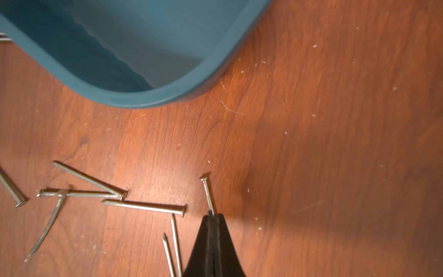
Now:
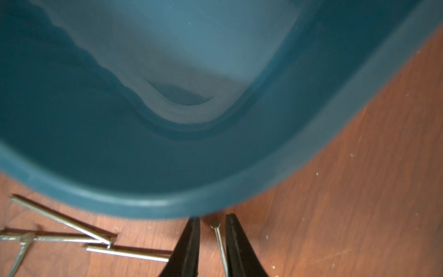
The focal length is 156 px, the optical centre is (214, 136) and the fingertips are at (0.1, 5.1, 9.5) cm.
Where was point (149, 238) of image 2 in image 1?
[153, 193]
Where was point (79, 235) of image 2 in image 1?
[100, 192]
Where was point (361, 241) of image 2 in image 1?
[333, 192]
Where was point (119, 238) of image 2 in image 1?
[129, 194]
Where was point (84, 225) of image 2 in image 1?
[103, 184]
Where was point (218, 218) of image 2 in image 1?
[206, 173]
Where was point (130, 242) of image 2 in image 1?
[138, 197]
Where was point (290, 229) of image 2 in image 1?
[268, 182]
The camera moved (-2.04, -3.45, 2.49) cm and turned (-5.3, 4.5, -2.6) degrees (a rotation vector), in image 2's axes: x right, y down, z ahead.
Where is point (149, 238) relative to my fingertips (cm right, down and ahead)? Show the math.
In image 1: (153, 193)
Lens distortion: small
Without the rotation = (153, 193) rotated by (5.3, -4.5, 2.6) degrees = (138, 176)
Shift in y = 176 − 238 = -62 px
Pixels from centre = 176 − 136 = 40 px
Depth = (focal length × move down − pixels from centre × move ahead) / shift = (156 × (-3.45) − 40 × 2.49) / (-62) = (-538.2 − 99.6) / (-62) = -637.8 / (-62) = 10.3 cm
Right of the camera ≈ -4.3 cm
Down from the camera ≈ 6.3 cm
From the fingertips = (right, down, depth) − fingertips = (-4.3, 6.3, 10.3) − (0.1, 5.1, 9.5) = (-4.4, 1.2, 0.8) cm
Between the fingers? maybe
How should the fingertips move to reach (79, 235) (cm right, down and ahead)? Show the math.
In image 1: (100, 192)
Lens distortion: small
Without the rotation = (100, 192) rotated by (5.3, -4.5, 2.6) degrees = (81, 174)
Shift in y = 174 − 235 = -61 px
Pixels from centre = 174 − 136 = 38 px
Depth = (focal length × move down − pixels from centre × move ahead) / shift = (156 × (-3.45) − 38 × 2.49) / (-61) = (-538.2 − 94.62) / (-61) = -632.82 / (-61) = 10.4 cm
Right of the camera ≈ -9.0 cm
Down from the camera ≈ 6.2 cm
From the fingertips = (right, down, depth) − fingertips = (-9.0, 6.2, 10.4) − (0.1, 5.1, 9.5) = (-9.1, 1.1, 0.9) cm
Between the fingers? no
